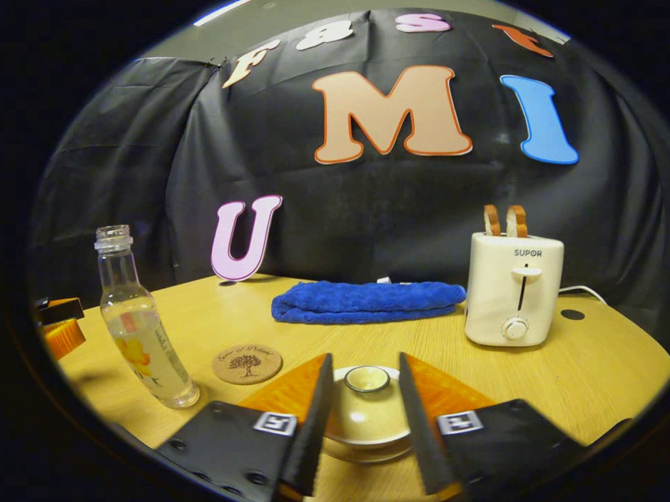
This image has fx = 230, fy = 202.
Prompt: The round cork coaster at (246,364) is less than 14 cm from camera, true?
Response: No

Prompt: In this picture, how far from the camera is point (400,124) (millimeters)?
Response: 467 mm

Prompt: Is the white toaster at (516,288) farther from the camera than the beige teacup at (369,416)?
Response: Yes

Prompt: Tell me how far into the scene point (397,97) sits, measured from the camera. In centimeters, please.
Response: 45.1 cm

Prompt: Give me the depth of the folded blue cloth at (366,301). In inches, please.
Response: 15.9 in

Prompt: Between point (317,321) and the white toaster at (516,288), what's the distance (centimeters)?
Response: 31.5 cm

